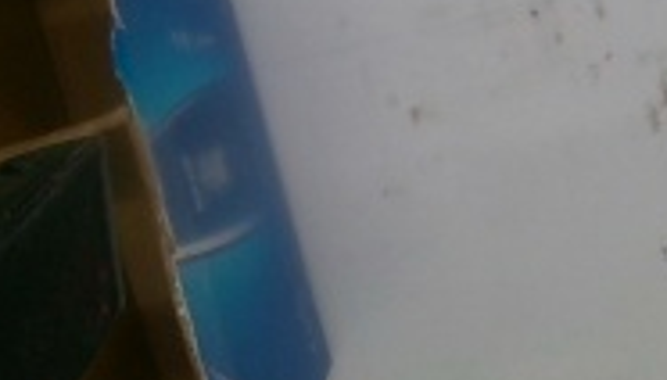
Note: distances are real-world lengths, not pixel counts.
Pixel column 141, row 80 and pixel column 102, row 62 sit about 17 centimetres from each other.
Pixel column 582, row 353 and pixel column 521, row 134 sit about 12 centimetres from each other.
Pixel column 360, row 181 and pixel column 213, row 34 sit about 11 centimetres from each other.
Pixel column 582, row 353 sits 40 centimetres from the camera.
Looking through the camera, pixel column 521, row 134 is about 38 centimetres away.
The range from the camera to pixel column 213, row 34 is 34 centimetres.
